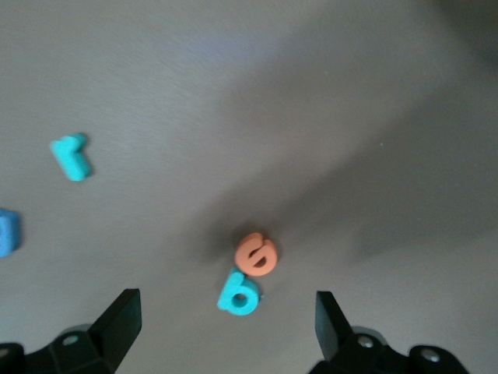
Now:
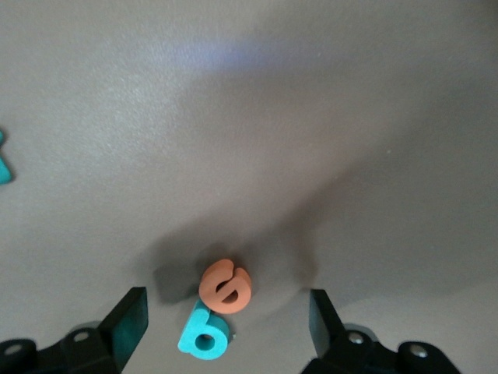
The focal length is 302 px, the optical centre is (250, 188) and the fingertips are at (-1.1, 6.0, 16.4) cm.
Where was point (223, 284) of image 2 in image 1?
[254, 252]
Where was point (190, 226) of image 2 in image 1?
[227, 205]
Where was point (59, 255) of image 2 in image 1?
[124, 233]
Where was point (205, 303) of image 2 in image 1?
[239, 268]
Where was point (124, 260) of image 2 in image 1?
[174, 234]
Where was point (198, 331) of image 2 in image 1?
[234, 291]
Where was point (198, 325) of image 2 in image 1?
[234, 286]
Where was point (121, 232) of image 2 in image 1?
[173, 212]
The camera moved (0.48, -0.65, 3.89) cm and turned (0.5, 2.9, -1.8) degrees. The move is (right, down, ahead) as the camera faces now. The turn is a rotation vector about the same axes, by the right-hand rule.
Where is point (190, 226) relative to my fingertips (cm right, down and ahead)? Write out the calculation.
In image 1: (227, 205)
Lens distortion: small
Without the rotation = (227, 205) rotated by (-0.5, -2.9, 1.8) degrees = (211, 207)
Disparity in x = 211 − 190 = 21 px
Pixels from centre = 211 − 250 = -39 px
Depth = (focal length × move right − pixels from centre × move ahead) / disparity = (302 × 0.48 − (-39) × 3.89) / 21 = (144.96 − (-151.71)) / 21 = 296.67 / 21 = 14.1 cm
Right of the camera = (x − centre x) × depth / focal length = (190 − 250) × 14.1 / 302 = -2.8 cm
Down from the camera = (y − centre y) × depth / focal length = (226 − 188) × 14.1 / 302 = 1.8 cm
Offset = (right, down, depth) − fingertips = (-2.8, 1.8, 14.1) − (-1.1, 6.0, 16.4) = (-1.7, -4.2, -2.3) cm
Is that point where the fingertips would close? no
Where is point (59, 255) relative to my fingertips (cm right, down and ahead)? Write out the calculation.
In image 1: (124, 233)
Lens distortion: small
Without the rotation = (124, 233) rotated by (-0.5, -2.9, 1.8) degrees = (104, 232)
Disparity in x = 104 − 59 = 45 px
Pixels from centre = 104 − 250 = -146 px
Depth = (focal length × move right − pixels from centre × move ahead) / disparity = (302 × 0.48 − (-146) × 3.89) / 45 = (144.96 − (-567.94)) / 45 = 712.9 / 45 = 15.8 cm
Right of the camera = (x − centre x) × depth / focal length = (59 − 250) × 15.8 / 302 = -10.0 cm
Down from the camera = (y − centre y) × depth / focal length = (255 − 188) × 15.8 / 302 = 3.5 cm
Offset = (right, down, depth) − fingertips = (-10.0, 3.5, 15.8) − (-1.1, 6.0, 16.4) = (-8.9, -2.5, -0.6) cm
Is that point where the fingertips would close? no
